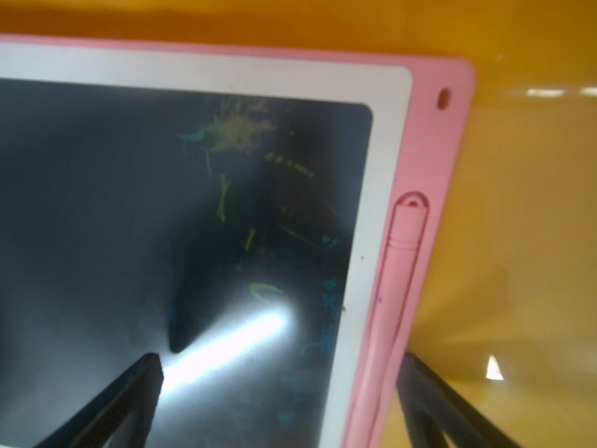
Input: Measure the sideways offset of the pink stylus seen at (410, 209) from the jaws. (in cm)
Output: 3.5 centimetres to the right.
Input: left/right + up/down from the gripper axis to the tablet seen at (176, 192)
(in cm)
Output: 3.4 centimetres to the left / 6.1 centimetres up.
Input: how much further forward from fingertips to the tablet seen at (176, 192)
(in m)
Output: About 0.011 metres.
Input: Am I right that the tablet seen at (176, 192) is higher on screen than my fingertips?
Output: Yes.
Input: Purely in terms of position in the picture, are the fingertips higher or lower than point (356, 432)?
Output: Higher.
